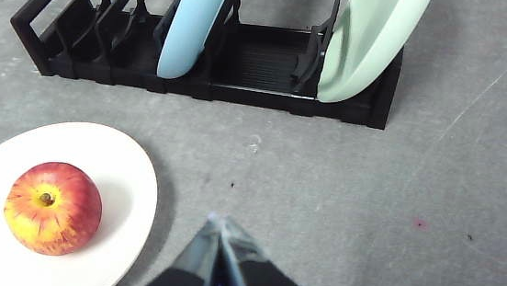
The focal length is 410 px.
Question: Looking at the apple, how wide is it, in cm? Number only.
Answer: 7.3

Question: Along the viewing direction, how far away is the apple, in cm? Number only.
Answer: 32.0

